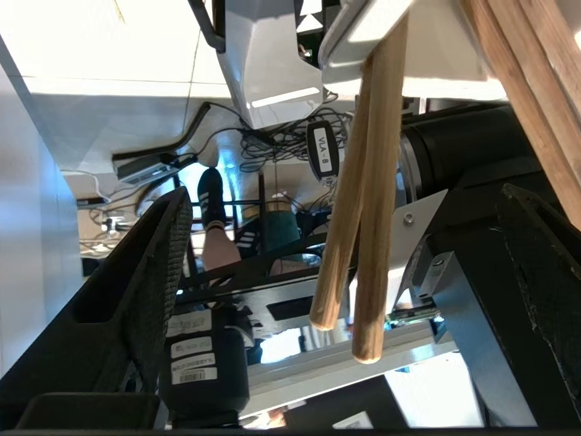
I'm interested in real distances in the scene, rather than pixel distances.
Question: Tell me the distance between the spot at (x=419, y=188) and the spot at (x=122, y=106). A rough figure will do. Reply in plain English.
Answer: Estimated: 92 cm.

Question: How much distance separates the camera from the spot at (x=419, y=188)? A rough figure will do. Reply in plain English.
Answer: Depth: 41 cm.

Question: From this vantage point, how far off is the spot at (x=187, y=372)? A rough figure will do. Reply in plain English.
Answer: 36 cm or so.

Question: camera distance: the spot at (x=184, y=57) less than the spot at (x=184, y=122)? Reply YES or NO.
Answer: YES

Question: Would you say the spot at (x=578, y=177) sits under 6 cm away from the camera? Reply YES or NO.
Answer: NO

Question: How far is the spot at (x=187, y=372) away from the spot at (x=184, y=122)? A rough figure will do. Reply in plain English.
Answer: Close to 97 cm.

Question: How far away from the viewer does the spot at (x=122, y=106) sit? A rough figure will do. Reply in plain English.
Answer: 107 cm.

